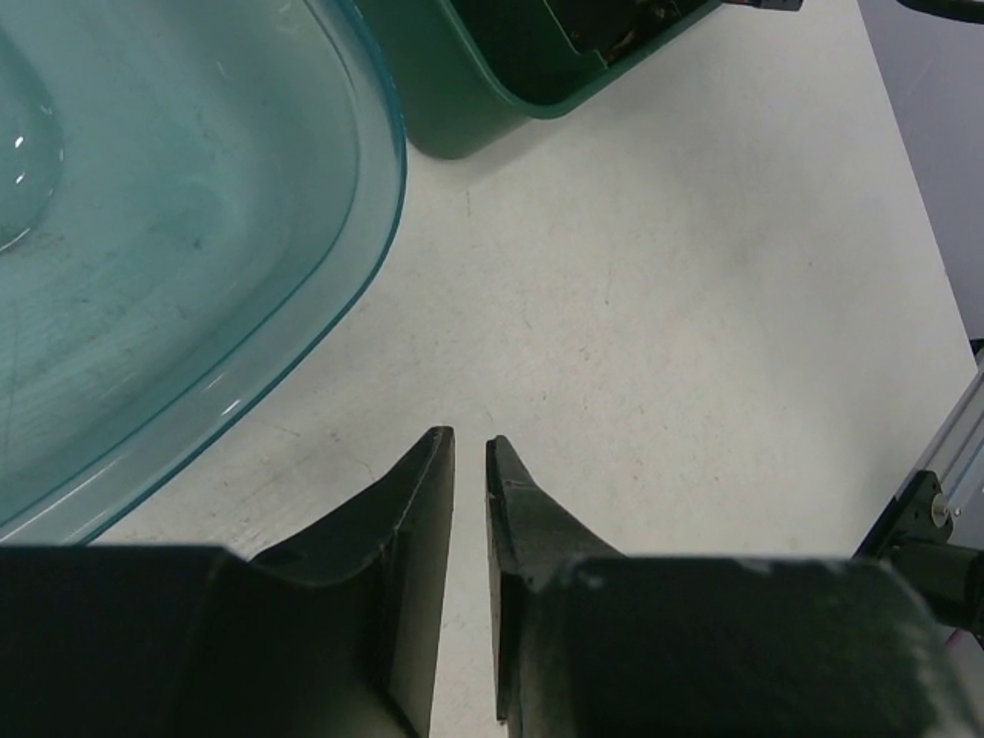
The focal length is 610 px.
The green tray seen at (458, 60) lies at roughly 22 cm from the camera.
